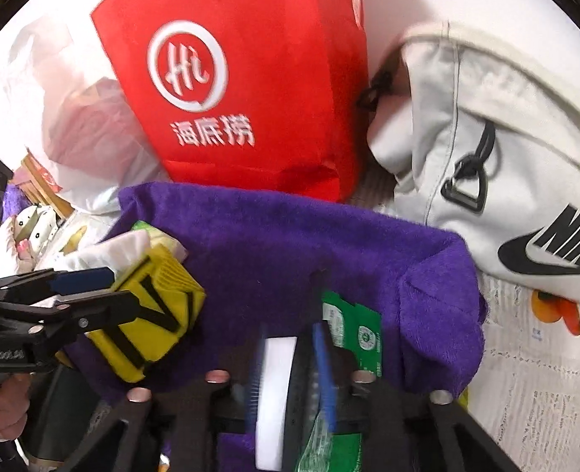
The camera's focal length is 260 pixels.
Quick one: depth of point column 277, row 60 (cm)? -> 14.0 cm
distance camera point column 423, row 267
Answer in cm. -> 16.4 cm
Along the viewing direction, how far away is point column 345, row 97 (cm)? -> 16.9 cm
